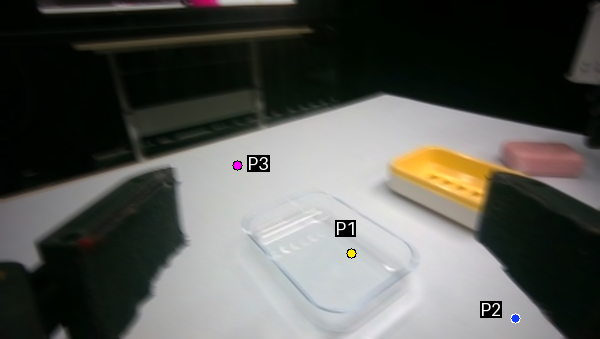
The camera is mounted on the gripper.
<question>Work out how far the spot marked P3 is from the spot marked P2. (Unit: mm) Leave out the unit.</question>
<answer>352</answer>
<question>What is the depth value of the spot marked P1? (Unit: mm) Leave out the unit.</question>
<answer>277</answer>
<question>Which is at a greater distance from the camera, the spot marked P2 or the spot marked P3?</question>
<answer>spot marked P3</answer>
